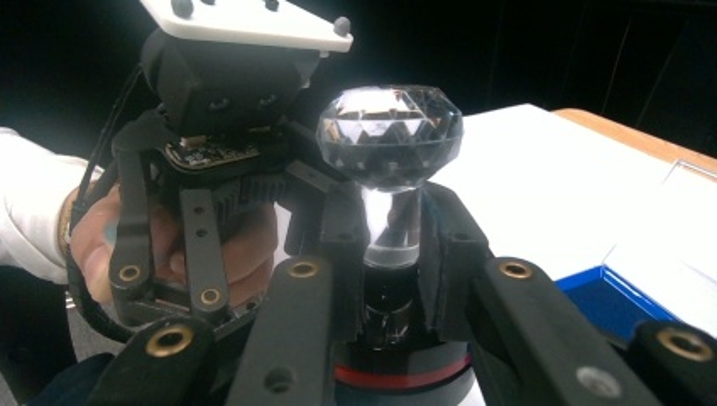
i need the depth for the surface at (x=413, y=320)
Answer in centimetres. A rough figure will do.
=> 8 cm
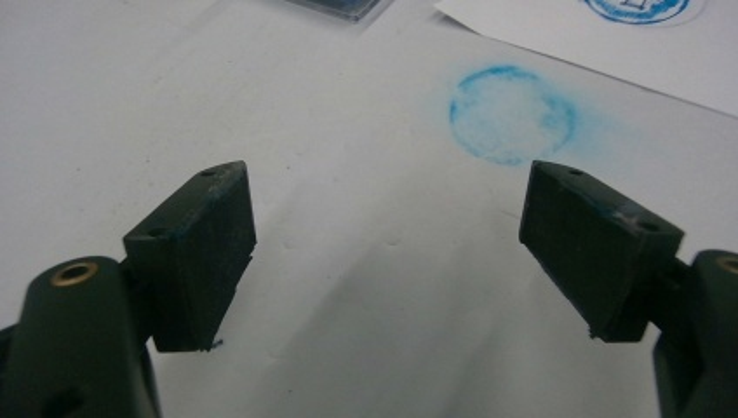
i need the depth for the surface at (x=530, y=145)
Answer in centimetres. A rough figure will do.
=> 14 cm
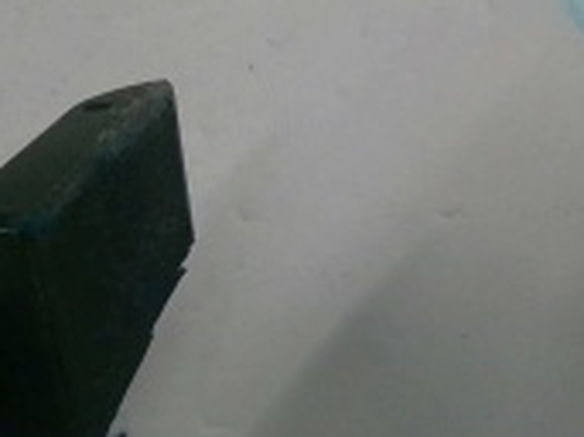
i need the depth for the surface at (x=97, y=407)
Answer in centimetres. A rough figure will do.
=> 8 cm
